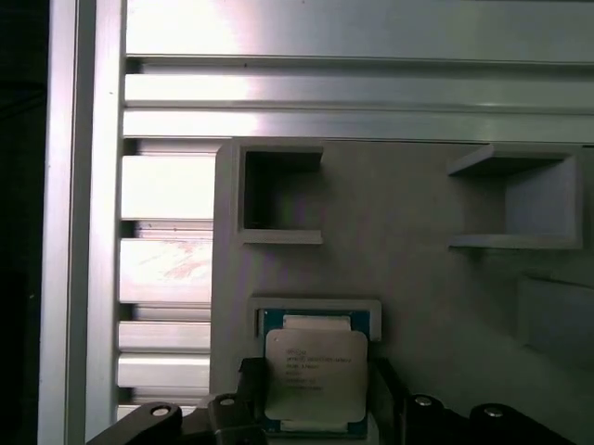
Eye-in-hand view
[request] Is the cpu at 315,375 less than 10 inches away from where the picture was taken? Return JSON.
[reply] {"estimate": true}
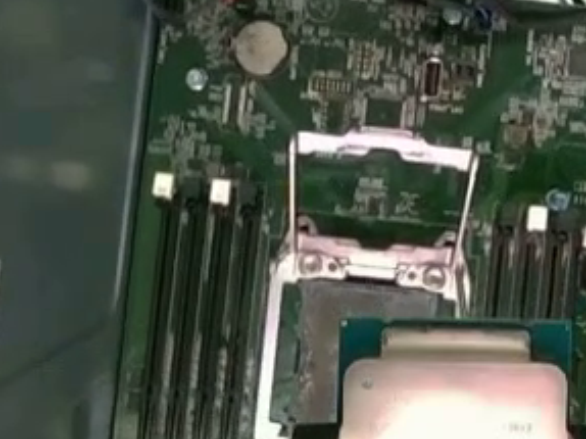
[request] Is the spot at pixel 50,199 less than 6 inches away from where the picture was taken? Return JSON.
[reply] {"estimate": false}
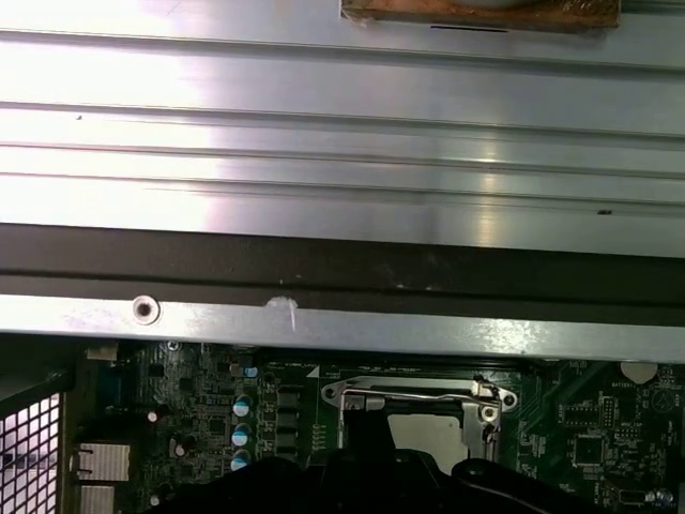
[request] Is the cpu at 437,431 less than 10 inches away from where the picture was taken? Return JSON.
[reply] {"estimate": true}
